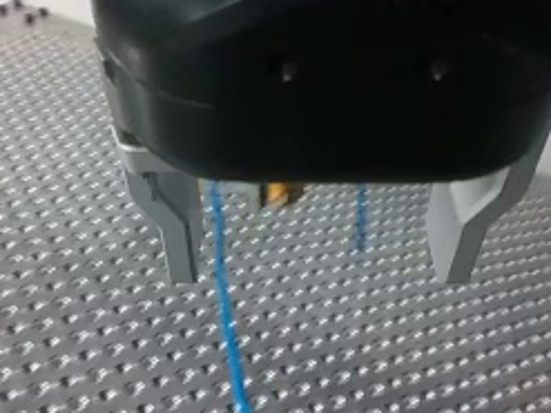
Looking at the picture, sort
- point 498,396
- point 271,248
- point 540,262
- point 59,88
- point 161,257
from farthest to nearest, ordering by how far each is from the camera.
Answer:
point 59,88, point 540,262, point 271,248, point 161,257, point 498,396

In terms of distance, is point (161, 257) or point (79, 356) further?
point (161, 257)

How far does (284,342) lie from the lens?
393 mm

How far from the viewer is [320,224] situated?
20.31 inches

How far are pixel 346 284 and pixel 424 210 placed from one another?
14.8 cm

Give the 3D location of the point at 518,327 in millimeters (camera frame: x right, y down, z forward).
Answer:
(166, 82, 464)

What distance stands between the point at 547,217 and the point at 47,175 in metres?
0.433

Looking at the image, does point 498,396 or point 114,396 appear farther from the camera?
point 498,396

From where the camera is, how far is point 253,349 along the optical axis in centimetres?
38.2

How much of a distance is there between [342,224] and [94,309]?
21.6 cm

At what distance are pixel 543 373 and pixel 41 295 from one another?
1.013ft

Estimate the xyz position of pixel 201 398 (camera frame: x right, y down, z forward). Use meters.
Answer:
(-0.038, 0.098, 0.342)

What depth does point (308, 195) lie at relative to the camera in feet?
1.805

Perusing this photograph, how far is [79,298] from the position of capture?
1.256ft

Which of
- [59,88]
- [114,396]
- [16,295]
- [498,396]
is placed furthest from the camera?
[59,88]

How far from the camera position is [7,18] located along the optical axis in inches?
27.88

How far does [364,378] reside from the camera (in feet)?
1.259

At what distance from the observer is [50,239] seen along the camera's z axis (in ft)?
1.380

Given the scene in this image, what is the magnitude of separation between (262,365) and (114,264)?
11.5cm

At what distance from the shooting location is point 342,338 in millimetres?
408

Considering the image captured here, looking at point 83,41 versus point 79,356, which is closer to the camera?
point 79,356

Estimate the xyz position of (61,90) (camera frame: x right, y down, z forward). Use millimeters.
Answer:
(-188, -102, 598)

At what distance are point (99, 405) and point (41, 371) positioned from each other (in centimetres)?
3.5
